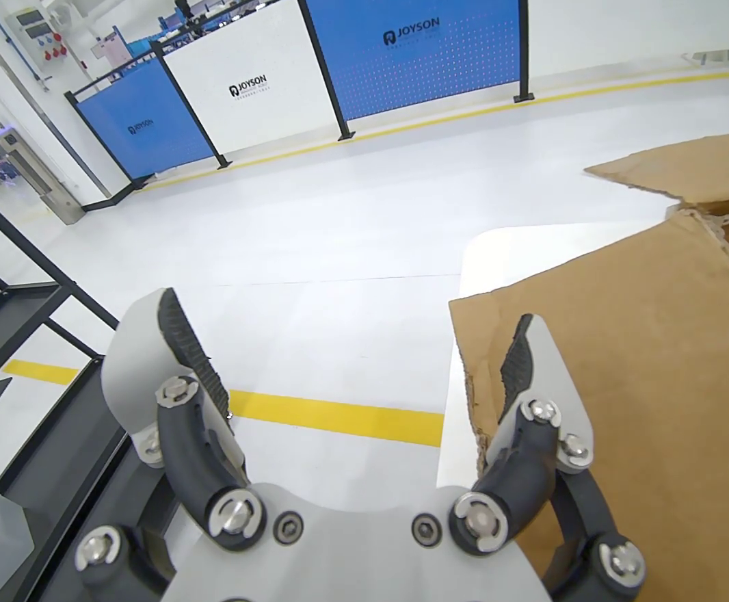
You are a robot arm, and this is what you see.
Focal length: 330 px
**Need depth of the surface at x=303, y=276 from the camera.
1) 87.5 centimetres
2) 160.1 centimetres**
2)

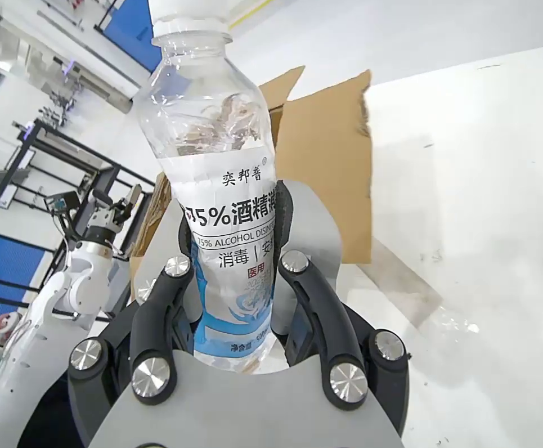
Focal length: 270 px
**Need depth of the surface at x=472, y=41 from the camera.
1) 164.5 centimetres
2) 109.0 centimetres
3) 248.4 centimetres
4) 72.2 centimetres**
2)

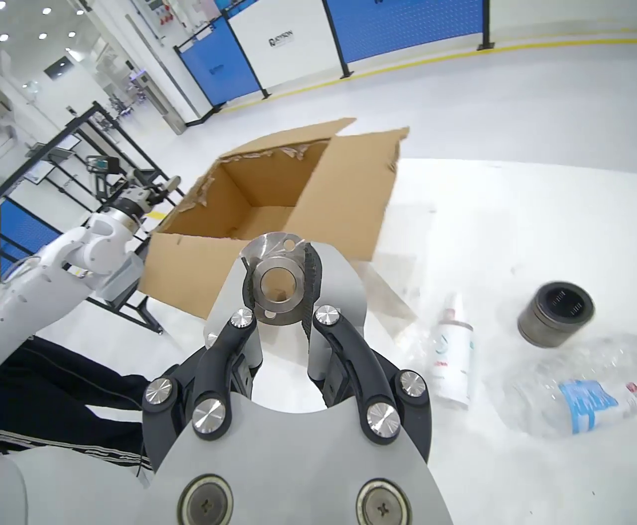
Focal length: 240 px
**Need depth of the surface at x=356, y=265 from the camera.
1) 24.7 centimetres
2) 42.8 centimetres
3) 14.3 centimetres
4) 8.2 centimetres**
2)

